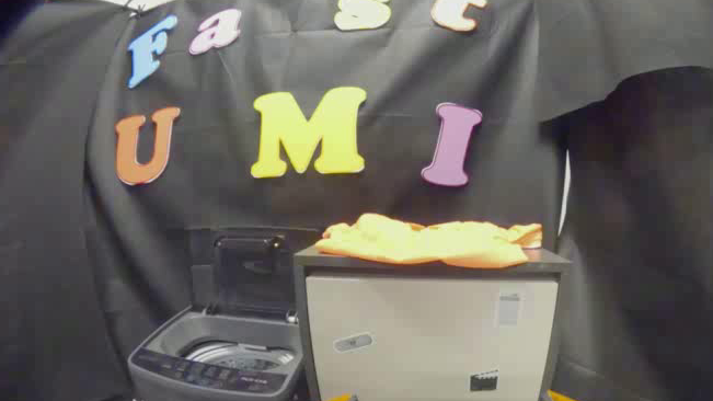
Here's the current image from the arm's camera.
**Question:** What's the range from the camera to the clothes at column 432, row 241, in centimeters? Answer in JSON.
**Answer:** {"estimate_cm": 50}

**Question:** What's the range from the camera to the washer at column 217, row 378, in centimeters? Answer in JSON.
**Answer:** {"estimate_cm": 50}

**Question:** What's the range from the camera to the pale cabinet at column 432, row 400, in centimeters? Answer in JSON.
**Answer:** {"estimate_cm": 45}

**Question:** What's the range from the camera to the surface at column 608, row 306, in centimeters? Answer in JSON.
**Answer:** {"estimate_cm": 66}

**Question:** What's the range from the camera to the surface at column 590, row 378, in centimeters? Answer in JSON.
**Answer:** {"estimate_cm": 68}

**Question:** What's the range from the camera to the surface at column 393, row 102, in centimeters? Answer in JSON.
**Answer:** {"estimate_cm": 106}

